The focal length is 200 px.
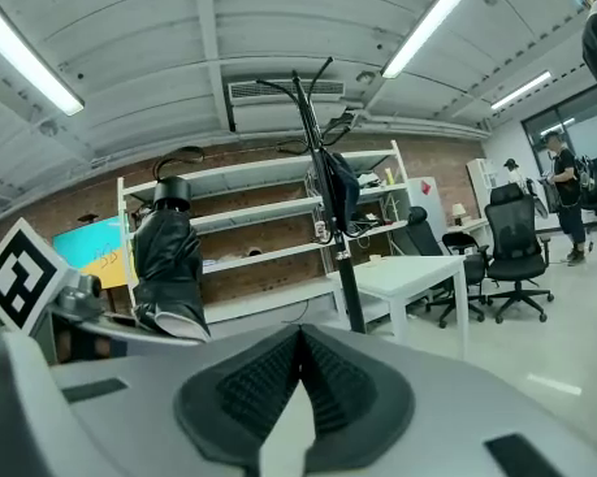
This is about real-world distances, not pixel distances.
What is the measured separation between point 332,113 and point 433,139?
2.482 meters

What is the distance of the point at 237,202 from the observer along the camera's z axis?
7.420 feet

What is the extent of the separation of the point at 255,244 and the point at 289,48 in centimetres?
213.2

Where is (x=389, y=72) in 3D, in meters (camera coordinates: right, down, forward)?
(0.875, -1.615, 1.437)

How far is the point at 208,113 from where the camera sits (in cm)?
207.6

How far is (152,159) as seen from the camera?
2112mm

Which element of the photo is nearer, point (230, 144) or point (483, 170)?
point (230, 144)

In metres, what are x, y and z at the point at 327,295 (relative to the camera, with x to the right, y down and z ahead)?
(0.341, 0.690, 2.302)

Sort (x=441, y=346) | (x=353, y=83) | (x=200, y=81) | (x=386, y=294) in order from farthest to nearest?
(x=353, y=83)
(x=200, y=81)
(x=441, y=346)
(x=386, y=294)

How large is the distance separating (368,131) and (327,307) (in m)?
2.670

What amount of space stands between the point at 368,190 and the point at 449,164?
2777mm

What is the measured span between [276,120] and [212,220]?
4.742 ft

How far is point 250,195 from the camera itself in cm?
229.1

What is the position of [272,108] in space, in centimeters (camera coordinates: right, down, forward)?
(-29.2, -141.3, 188.8)

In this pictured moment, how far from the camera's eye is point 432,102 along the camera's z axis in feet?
8.314

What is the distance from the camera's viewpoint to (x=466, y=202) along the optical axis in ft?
10.453

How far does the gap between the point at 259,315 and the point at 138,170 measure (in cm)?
237.3

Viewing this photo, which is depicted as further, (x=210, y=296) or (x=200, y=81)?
(x=210, y=296)

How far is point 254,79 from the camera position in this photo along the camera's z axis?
176.6cm

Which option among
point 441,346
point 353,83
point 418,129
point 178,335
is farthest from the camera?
point 418,129

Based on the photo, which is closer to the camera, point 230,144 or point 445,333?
point 445,333

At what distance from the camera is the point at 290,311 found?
2188 millimetres

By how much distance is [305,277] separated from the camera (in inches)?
92.23
